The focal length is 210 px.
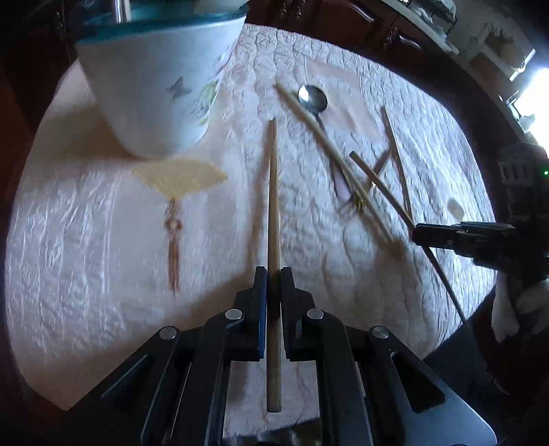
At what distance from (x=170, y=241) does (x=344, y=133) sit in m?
0.21

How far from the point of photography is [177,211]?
13.7 cm

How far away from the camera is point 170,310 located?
0.11m

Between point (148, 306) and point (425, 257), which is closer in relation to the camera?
point (148, 306)

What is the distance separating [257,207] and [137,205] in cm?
9.0

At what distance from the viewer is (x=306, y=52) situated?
23.3 cm

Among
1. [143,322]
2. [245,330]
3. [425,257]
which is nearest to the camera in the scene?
[245,330]

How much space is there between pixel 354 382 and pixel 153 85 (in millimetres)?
155

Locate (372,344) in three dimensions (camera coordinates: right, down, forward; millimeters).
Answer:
(37, 44, 62)

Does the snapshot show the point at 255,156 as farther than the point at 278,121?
No

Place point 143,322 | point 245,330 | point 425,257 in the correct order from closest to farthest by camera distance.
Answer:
point 245,330, point 143,322, point 425,257

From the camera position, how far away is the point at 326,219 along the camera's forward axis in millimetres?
167

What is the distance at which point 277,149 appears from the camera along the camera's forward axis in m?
0.18

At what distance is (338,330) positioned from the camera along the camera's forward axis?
0.07 meters

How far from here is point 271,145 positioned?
18.4cm

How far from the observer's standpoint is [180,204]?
0.14m

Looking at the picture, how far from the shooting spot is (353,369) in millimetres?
50

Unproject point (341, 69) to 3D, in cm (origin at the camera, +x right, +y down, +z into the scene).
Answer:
(11.1, -24.4, 25.3)

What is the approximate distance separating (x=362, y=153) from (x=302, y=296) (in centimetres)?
18.8

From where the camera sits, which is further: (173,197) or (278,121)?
(278,121)

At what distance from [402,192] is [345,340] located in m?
0.21

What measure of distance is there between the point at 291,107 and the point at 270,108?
0.087 feet

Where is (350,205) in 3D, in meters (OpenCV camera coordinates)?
(0.071, -0.017, 0.180)
